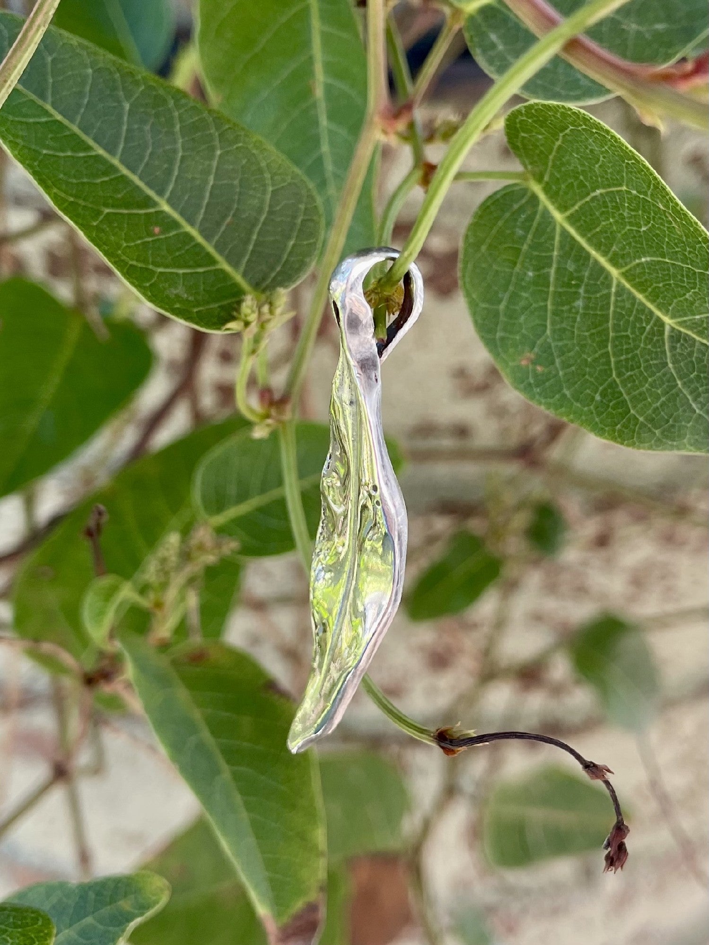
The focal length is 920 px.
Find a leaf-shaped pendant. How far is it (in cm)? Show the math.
Pixel: (356, 505)
Opposite edges: (326, 732), (383, 248)
Size in the image = √((383 − 326)² + (732 − 248)²) = 487 px
Real size ≈ 4.8 cm
Distance from the camera = focal length × real size / size in the image = 920 × 4.8 / 487 = 9.1 cm
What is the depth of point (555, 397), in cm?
13.1
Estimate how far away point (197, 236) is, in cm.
12.2
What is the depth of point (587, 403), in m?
0.129
